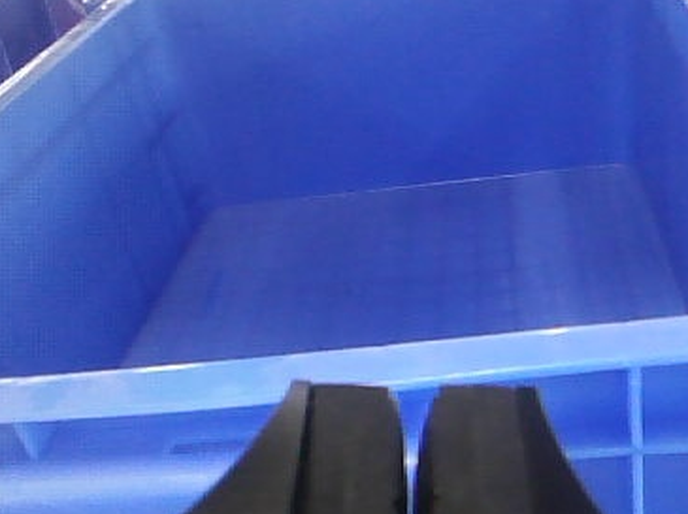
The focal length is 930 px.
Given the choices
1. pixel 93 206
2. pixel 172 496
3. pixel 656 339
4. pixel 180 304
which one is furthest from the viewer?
pixel 180 304

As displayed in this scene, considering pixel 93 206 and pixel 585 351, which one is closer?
pixel 585 351

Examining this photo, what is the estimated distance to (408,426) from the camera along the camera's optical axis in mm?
221

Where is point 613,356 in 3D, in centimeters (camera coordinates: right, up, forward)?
(5.5, -2.0, 18.8)

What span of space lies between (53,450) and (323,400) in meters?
0.136

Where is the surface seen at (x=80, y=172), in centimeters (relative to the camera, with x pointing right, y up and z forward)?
(-13.2, 4.3, 47.4)

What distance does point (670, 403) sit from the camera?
0.198 m

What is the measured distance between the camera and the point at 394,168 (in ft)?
2.044

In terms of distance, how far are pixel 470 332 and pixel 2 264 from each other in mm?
217

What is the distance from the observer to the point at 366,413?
0.107 meters

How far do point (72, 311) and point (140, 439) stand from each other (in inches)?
9.62

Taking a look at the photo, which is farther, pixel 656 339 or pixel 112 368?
pixel 112 368

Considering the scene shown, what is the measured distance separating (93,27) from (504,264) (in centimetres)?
25.9

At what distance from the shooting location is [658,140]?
47.5 centimetres

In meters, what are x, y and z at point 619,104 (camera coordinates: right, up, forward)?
(0.168, 0.094, 0.563)

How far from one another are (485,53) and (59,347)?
1.024 feet

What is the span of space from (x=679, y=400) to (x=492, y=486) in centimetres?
12.1

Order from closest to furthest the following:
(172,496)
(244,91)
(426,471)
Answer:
(426,471) < (172,496) < (244,91)

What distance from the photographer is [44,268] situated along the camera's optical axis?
1.414 feet

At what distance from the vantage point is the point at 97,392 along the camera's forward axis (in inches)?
8.37

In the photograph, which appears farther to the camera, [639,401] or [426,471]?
[639,401]

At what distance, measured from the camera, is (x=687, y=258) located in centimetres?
43.6

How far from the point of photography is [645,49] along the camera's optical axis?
0.485 m
